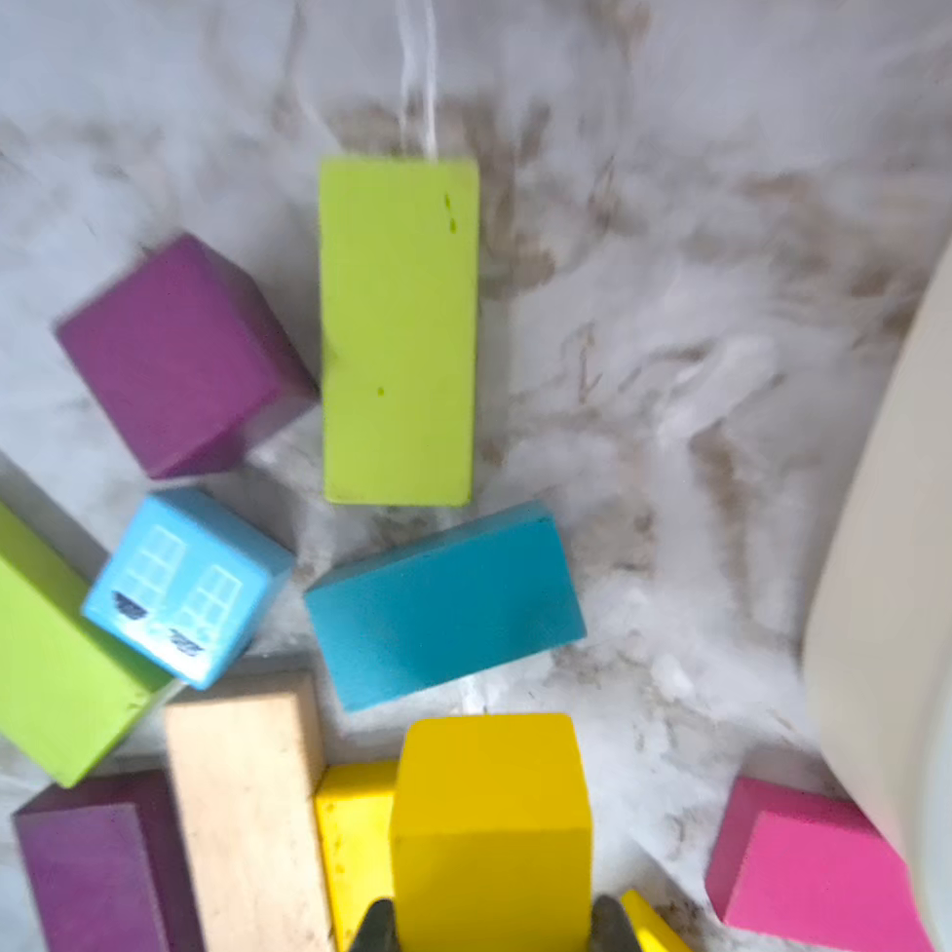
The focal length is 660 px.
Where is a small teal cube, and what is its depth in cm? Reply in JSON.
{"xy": [193, 576], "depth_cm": 12.9}
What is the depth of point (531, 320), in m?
0.139
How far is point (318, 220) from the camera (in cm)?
13.5
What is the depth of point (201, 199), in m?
0.134
